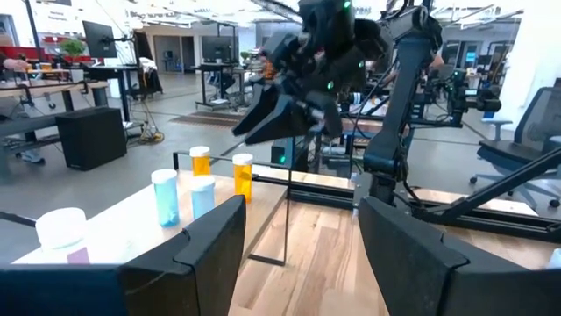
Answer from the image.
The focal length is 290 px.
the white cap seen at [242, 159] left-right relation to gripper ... Left
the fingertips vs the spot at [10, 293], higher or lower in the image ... Higher
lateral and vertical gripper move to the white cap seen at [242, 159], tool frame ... Left by 6 cm, down by 7 cm
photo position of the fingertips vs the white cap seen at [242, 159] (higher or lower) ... Lower
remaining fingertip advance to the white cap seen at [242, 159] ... 25 cm
